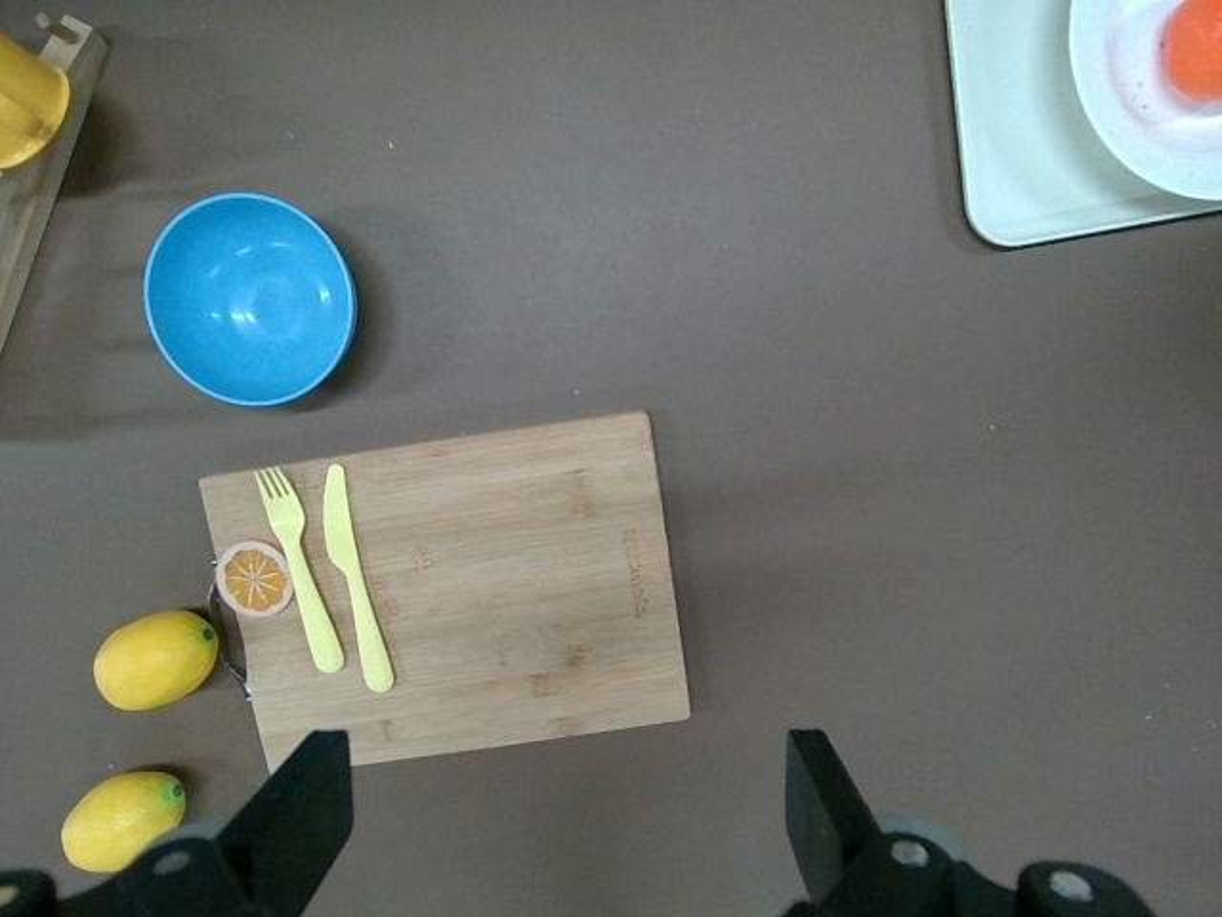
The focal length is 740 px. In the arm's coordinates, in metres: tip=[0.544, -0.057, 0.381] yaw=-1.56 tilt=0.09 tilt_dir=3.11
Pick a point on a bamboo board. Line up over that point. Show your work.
Bamboo board: pixel (449, 585)
Spot straight below the gripper: (604, 458)
Gap right in the picture ≈ -0.117 m
Gap up in the picture ≈ -0.092 m
Picture right, in the arm's axes = (cos(yaw), sin(yaw)) = (cos(-1.56), sin(-1.56)) = (0.011, -1.000)
Picture up, in the arm's axes = (-sin(yaw), cos(yaw)) = (1.000, 0.011)
Move = gap right × picture right + gap up × picture up = -0.117 × (0.011, -1.000) + (-0.092) × (1.000, 0.011) = (-0.093, 0.116) m
Target = tip + move = (0.544, -0.057) + (-0.093, 0.116) = (0.451, 0.059) m
Distance to move = √((-0.093)² + 0.116²) = 0.149 m
Lined up before the move (within 0.02 m)? 0.149 ≥ 0.02, so no
